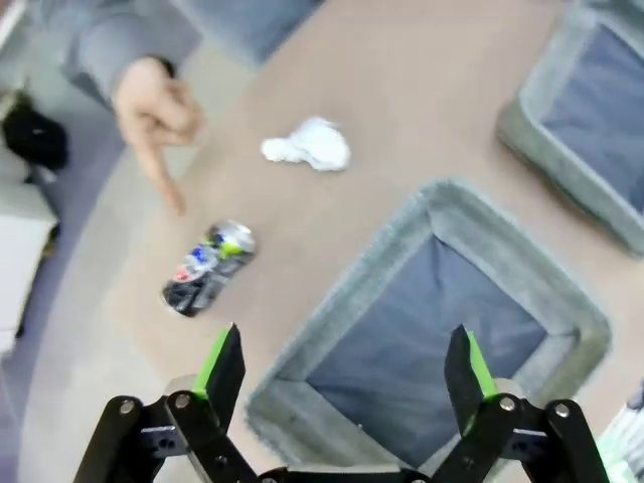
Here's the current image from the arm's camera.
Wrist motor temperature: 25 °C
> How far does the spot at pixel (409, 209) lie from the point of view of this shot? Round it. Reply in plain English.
It's roughly 0.28 meters from the lens.
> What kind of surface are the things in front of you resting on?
They are resting on a plain, light brown or tan surface.
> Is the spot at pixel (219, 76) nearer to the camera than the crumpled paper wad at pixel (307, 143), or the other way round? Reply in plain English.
The nearer one is the crumpled paper wad at pixel (307, 143).
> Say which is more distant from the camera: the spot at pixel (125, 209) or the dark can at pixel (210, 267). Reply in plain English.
The farther one is the spot at pixel (125, 209).
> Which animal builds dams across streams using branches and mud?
The beaver
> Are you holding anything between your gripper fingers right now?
No, my gripper fingers are open with nothing held between them.
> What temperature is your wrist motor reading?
My wrist motor is reading 25 °C.
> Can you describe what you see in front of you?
A person's hand is pointing down at a dented, dark drink can with colourful markings, and a crumpled white wad lies nearby. Two grey fabric bins with dark linings sit on the same surface, one in front of my gripper and one partly out of view at the upper right. My black gripper fingers with green edges show at the bottom.
